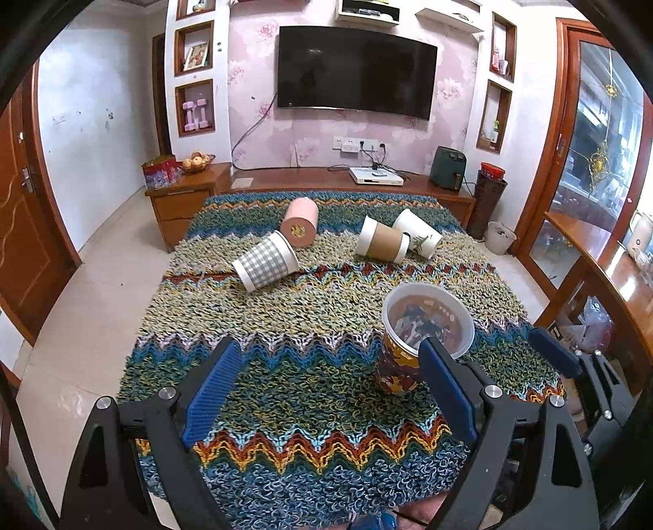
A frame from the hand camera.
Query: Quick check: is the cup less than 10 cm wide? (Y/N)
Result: Y
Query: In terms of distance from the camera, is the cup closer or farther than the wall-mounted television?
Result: closer
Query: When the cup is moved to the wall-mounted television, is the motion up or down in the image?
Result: up
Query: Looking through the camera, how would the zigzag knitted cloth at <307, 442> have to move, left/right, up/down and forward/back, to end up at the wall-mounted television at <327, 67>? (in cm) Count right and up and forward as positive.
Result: (1.9, 149.1, 99.1)
